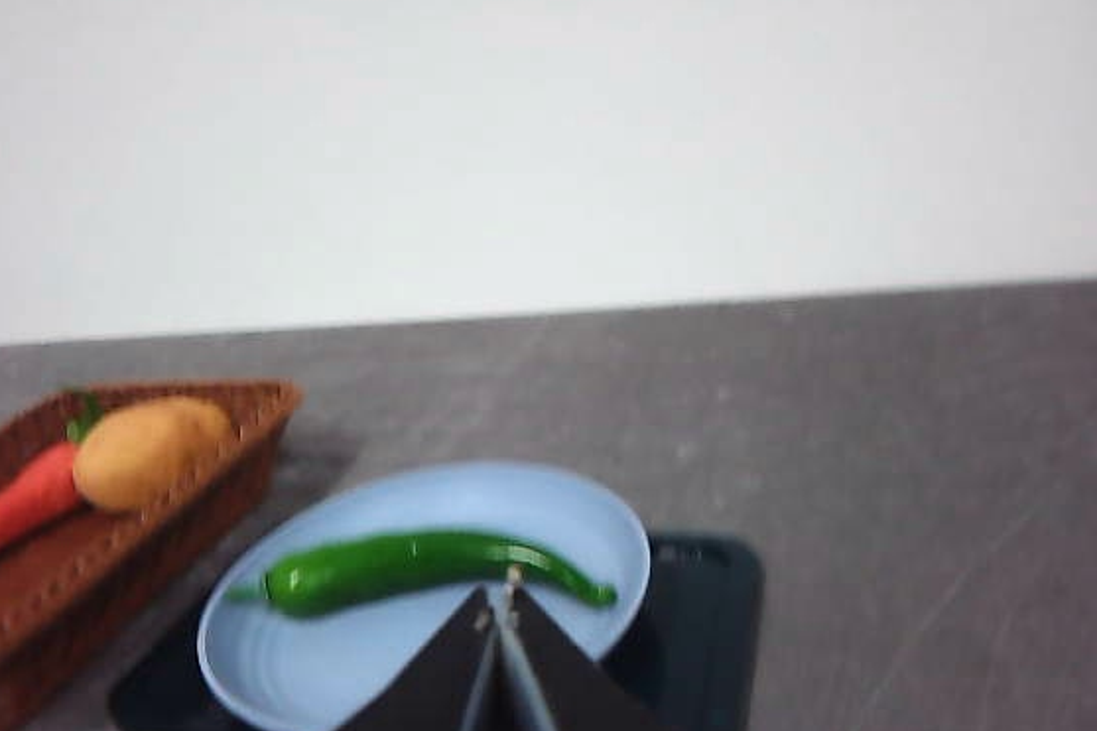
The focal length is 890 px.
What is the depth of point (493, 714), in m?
0.115
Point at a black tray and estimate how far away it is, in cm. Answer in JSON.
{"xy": [686, 653], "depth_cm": 36.4}
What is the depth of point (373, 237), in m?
0.800
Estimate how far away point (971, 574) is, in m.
0.382
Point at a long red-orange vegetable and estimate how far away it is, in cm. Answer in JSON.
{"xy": [38, 495], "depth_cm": 51.4}
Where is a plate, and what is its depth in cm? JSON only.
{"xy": [292, 676], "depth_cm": 38.5}
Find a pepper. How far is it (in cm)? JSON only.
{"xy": [318, 580], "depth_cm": 40.8}
